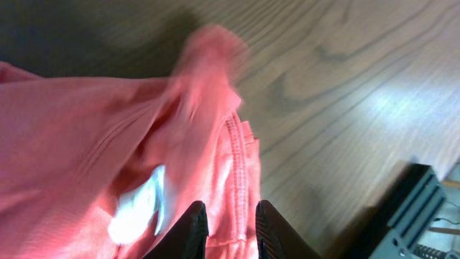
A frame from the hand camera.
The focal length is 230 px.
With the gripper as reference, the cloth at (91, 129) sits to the left.
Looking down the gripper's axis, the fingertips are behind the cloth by 8.0 cm.
